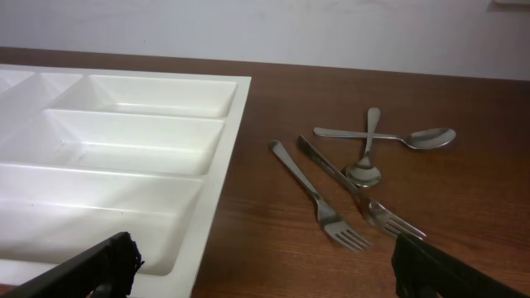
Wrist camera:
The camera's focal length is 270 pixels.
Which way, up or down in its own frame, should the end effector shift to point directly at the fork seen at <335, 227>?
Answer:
down
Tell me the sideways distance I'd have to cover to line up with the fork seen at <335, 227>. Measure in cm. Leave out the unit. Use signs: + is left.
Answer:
-7.4
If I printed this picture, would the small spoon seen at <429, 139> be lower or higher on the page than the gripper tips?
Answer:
higher
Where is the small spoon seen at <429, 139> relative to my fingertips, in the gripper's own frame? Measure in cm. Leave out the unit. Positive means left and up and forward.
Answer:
-22.5, -6.9, 26.5
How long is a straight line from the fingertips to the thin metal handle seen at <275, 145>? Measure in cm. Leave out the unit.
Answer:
28.2
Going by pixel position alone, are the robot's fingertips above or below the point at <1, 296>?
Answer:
above
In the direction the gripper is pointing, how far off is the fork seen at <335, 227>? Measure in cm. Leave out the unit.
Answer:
14.5
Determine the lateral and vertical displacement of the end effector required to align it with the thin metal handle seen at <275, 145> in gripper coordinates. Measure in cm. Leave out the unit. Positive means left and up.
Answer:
-1.6, -8.0
